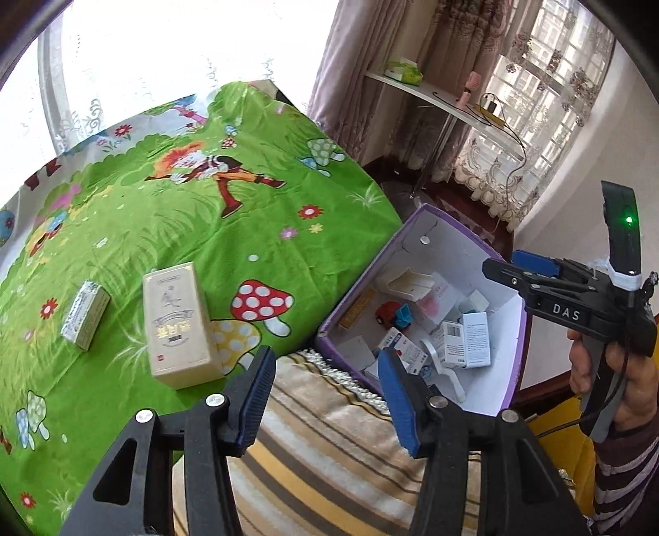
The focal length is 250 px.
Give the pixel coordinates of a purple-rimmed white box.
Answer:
(486, 256)

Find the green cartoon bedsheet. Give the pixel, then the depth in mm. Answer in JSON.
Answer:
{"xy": [185, 215], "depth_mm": 298}

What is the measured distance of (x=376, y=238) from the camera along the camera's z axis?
0.328 m

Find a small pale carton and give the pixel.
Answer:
[85,316]

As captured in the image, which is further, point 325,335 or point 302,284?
point 302,284

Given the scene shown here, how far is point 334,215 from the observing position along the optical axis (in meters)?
0.340

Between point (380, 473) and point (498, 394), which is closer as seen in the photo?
point (380, 473)

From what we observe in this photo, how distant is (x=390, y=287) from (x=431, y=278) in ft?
0.229

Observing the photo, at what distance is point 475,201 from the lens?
4.793 ft

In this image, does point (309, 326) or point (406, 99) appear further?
point (406, 99)

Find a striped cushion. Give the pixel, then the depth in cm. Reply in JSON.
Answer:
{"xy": [330, 450], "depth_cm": 13.0}

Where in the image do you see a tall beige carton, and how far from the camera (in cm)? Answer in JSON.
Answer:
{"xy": [178, 326], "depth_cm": 17.2}

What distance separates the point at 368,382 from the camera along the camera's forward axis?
0.218m

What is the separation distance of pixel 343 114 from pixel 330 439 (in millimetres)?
1070

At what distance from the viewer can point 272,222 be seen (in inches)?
12.40

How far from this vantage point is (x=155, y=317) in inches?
6.74

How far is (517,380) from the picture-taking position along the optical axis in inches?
9.43

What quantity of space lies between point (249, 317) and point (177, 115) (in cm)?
54.5

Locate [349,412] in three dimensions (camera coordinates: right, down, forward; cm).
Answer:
(1.7, 8.8, 16.1)

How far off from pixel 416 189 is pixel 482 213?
606mm

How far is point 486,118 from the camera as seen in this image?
2.692ft

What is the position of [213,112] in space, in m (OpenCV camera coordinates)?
(-0.234, -0.364, 0.406)
